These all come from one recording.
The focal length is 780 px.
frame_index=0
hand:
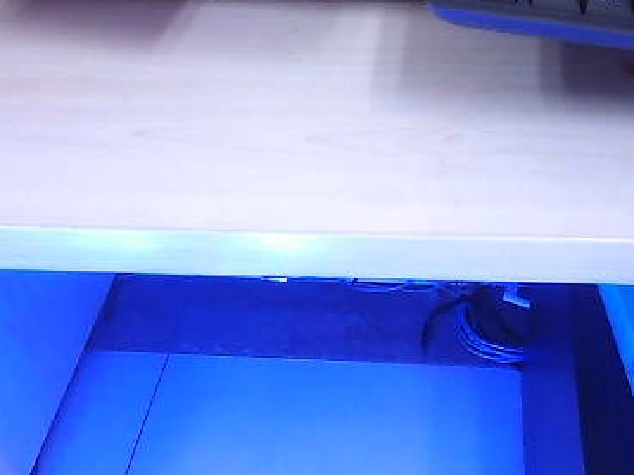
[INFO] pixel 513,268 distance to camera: 279 mm
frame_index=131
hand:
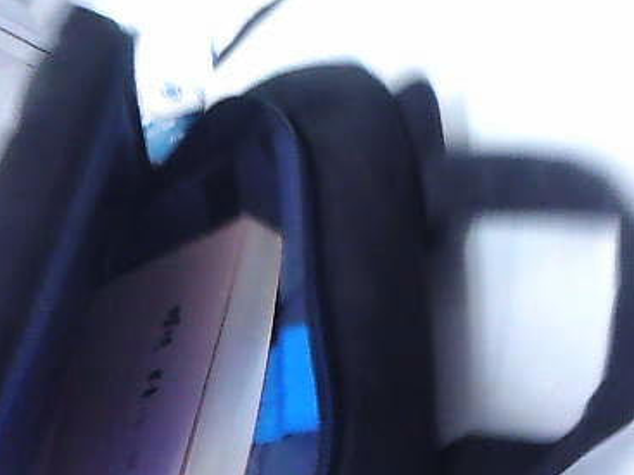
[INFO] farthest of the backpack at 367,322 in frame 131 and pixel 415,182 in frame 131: pixel 415,182 in frame 131
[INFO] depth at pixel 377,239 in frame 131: 272 mm
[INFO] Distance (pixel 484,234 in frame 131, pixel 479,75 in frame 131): 72 mm
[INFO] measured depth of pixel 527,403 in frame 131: 227 mm
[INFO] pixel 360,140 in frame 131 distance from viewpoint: 295 mm
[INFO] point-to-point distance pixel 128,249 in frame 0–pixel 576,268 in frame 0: 164 mm
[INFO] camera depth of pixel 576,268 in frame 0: 275 mm
